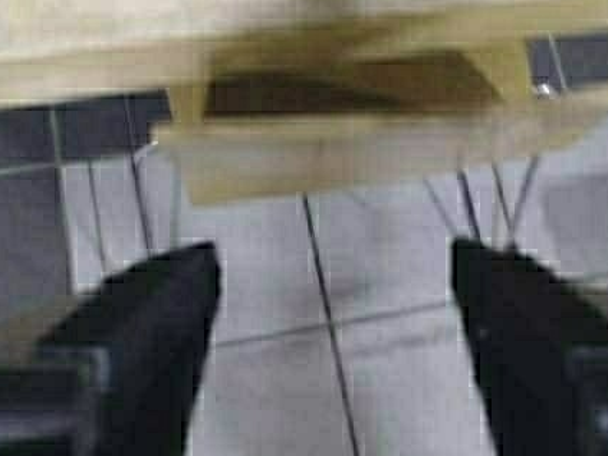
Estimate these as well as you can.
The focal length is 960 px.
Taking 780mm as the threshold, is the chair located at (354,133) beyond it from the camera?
no
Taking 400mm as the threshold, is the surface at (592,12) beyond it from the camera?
yes
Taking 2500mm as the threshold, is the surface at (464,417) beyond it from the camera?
no
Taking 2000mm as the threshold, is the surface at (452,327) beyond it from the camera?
no
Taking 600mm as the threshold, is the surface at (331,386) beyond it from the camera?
yes
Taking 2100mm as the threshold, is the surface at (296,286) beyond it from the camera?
no
